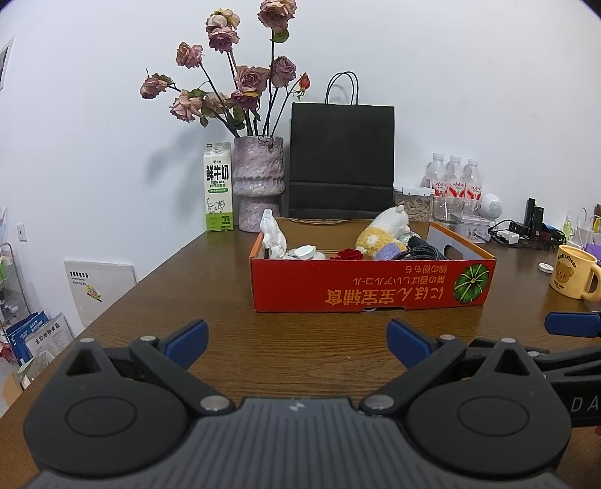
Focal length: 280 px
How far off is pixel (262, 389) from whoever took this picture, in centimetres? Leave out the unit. 21.7
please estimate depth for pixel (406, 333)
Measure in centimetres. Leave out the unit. 11.8
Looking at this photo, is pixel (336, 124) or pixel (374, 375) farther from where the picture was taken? pixel (336, 124)
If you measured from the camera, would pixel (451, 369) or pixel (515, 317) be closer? pixel (451, 369)
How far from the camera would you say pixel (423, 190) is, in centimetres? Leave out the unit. 64.0
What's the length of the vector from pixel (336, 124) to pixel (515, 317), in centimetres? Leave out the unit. 55.0
